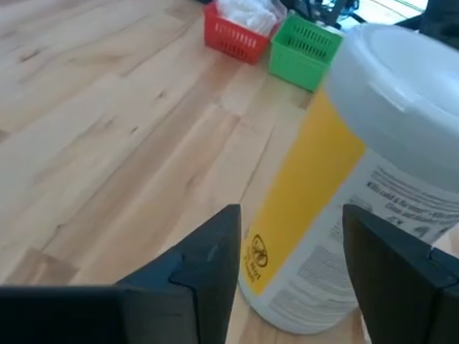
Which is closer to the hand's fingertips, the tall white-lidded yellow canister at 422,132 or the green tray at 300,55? tall white-lidded yellow canister
